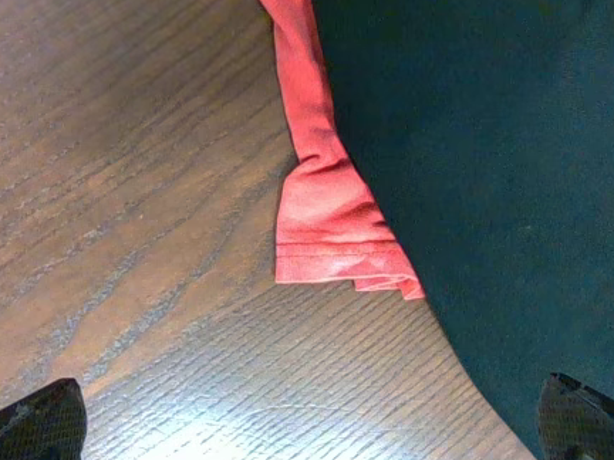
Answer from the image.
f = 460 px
How far is the black garment near <567, 178> in front of your fingers, counting only the direction they point?
a: 6.4 inches
b: 35.9 inches
c: 11.4 inches
d: 20.2 inches

a

Sideways distance, fingertips to the black garment near <567, 178>?
a: 5.4 inches to the left
b: 5.4 inches to the right

b

